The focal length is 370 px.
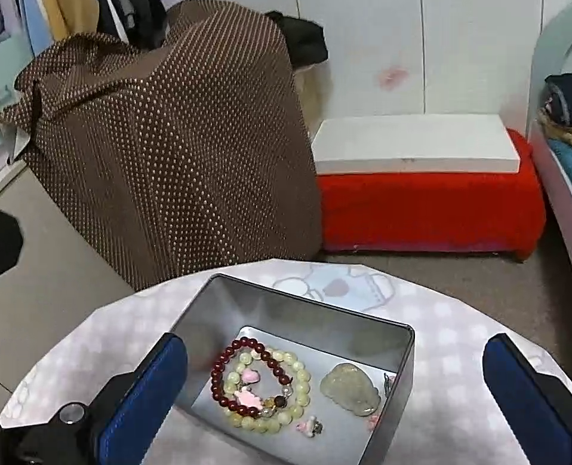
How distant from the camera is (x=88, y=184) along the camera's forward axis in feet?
2.43

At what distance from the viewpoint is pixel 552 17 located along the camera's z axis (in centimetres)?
77.3

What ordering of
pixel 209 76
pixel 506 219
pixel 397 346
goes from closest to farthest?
pixel 397 346, pixel 209 76, pixel 506 219

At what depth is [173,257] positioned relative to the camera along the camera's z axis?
2.312 feet

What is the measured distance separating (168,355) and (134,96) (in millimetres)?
550

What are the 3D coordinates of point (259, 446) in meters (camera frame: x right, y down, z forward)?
(-0.022, 0.142, 0.217)

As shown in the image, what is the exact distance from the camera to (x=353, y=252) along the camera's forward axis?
50.12 inches

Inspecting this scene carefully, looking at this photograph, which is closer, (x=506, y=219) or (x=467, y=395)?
(x=467, y=395)

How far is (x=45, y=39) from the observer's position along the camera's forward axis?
2.327 feet

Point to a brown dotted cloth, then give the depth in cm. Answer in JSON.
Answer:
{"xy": [173, 132], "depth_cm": 56.9}

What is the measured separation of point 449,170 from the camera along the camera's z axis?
951 millimetres

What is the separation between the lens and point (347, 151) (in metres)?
1.08

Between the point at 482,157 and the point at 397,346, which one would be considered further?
the point at 482,157

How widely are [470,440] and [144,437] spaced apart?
0.20 meters

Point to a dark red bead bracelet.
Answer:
(220, 369)

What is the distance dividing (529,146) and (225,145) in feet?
3.28

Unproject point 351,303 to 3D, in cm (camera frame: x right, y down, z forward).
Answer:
(5.2, 5.7, 28.8)

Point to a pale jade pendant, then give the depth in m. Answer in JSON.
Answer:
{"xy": [350, 387], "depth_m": 0.228}

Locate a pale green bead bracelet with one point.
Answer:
[295, 398]

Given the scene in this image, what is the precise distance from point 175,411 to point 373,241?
38.53 inches

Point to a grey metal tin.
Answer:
[382, 449]

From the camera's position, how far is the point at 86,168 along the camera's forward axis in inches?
27.74
